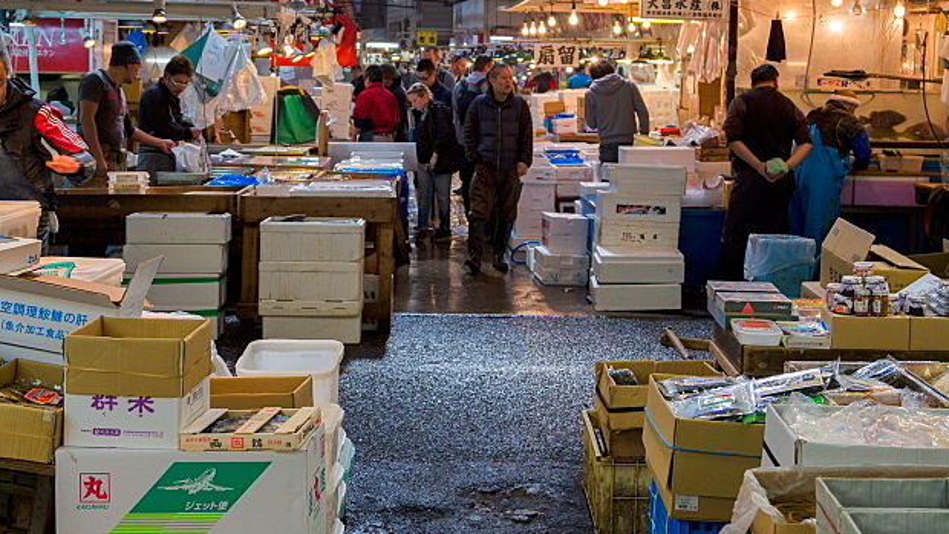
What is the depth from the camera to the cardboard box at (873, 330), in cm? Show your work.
Edge pixels: (830, 332), (910, 333)
True span parallel to the image plane ≈ 34.2 cm
Span in the image = sqrt((910 - 830)^2 + (333 - 332)^2) = 80 px
Focal length ≈ 1080 px
Distance from the camera = focal length * true span / span in the image = 1080 * 34.2 / 80 = 461.7 cm
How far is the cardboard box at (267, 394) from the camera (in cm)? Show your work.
Edge pixels: (209, 392), (312, 391)
True span parallel to the image plane ≈ 36.9 cm
Span in the image = sqrt((312 - 209)^2 + (392 - 391)^2) = 103 px
Distance from the camera = focal length * true span / span in the image = 1080 * 36.9 / 103 = 386.9 cm
